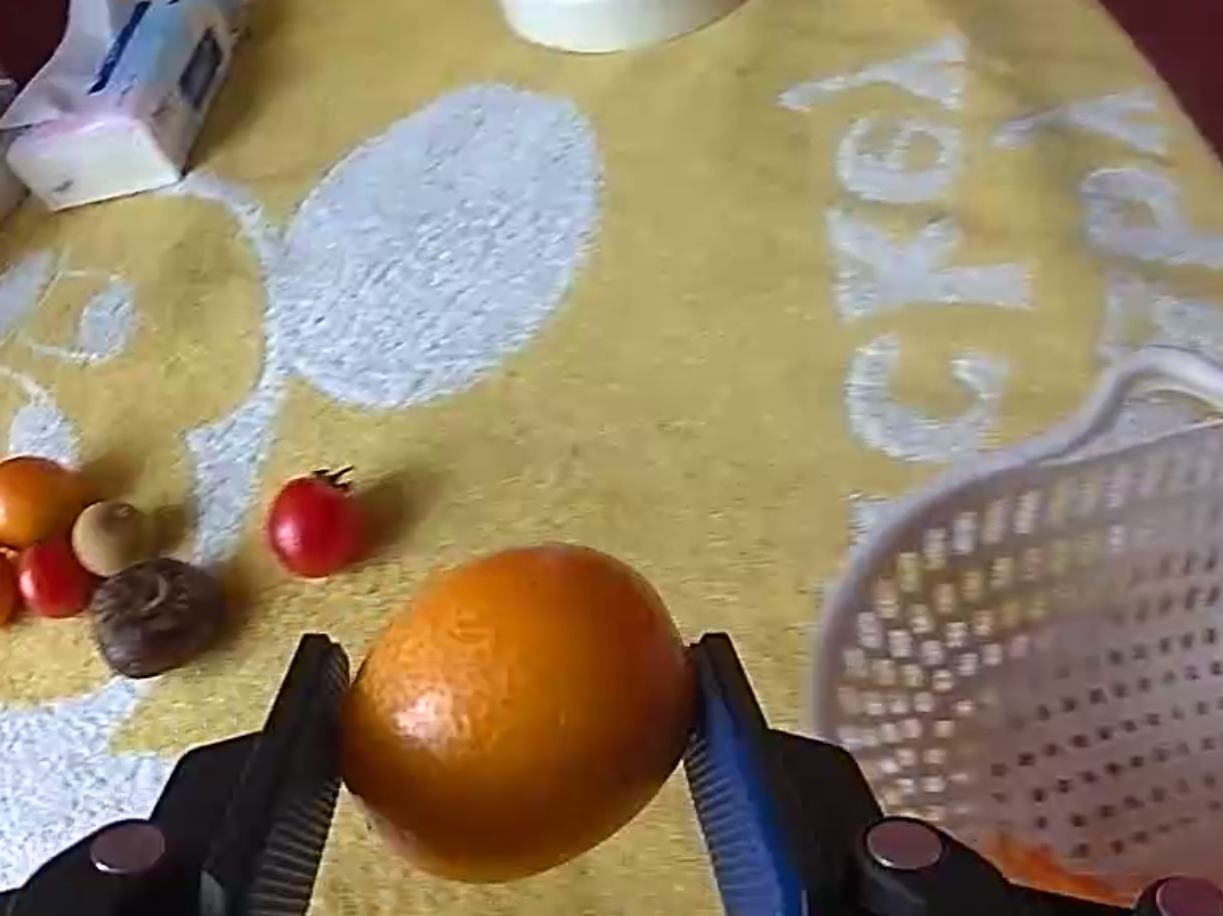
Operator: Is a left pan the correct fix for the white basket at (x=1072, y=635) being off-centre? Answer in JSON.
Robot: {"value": "no"}
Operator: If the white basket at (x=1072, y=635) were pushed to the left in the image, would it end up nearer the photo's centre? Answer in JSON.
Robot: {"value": "yes"}
